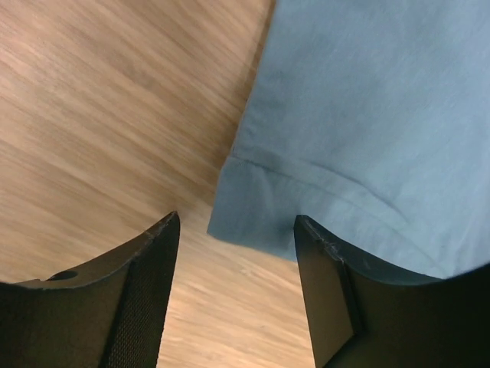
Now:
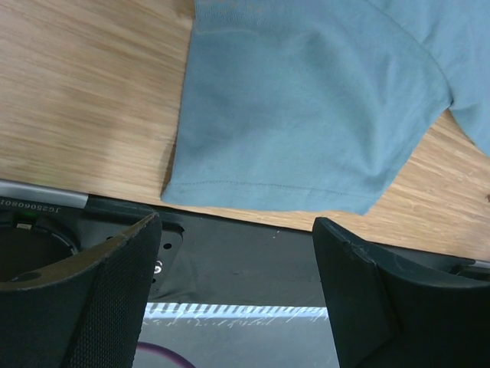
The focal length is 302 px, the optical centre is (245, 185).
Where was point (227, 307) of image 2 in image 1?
out of view
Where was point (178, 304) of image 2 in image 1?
out of view
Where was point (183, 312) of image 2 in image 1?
out of view
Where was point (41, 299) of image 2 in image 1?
on the gripper
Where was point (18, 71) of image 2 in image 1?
[50, 237]
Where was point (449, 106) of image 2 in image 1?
hidden
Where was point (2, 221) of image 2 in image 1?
moved
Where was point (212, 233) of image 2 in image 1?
out of view
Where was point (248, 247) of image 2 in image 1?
out of view
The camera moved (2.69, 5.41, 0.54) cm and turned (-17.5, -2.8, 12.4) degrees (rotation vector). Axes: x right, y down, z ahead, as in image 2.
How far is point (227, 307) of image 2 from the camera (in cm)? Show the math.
In image 1: out of view, so can't triangulate
Depth by eye ~ 31.2 cm
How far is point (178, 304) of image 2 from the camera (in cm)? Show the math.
In image 1: out of view, so can't triangulate
Depth by eye ~ 28.5 cm
